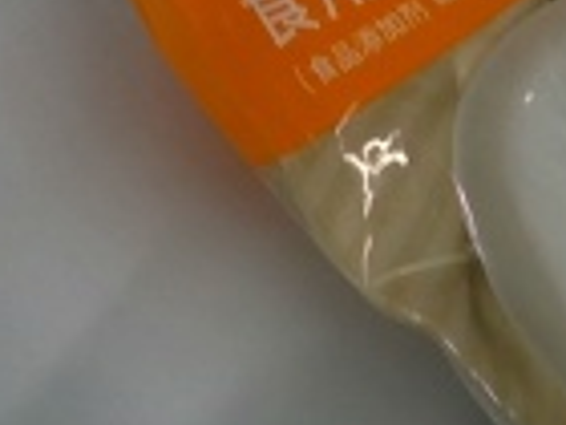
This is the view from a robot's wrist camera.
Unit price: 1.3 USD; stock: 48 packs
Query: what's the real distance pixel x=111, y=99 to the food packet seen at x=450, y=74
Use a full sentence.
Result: In the real scene, pixel x=111, y=99 and the food packet seen at x=450, y=74 are separated by 0.059 m, point to point.
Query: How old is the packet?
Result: I can't tell the packet's age from this photo.
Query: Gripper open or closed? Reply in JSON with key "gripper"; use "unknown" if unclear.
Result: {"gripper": "unknown"}
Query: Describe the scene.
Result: A shiny plastic packet, partly orange with pale Chinese characters and partly see-through, lies against a plain grey background. A smooth, pale, rounded object is partly in view at the right edge. The image is rather blurry.
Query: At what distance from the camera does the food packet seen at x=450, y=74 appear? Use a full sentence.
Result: The range from the camera to the food packet seen at x=450, y=74 is 0.147 m.
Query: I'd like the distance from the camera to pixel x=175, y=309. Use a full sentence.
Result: Along the camera's viewing axis, pixel x=175, y=309 is 0.140 m out.
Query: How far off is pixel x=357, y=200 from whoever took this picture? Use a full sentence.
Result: The distance between the lens and pixel x=357, y=200 is 0.137 m.
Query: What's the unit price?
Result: 1.3 USD
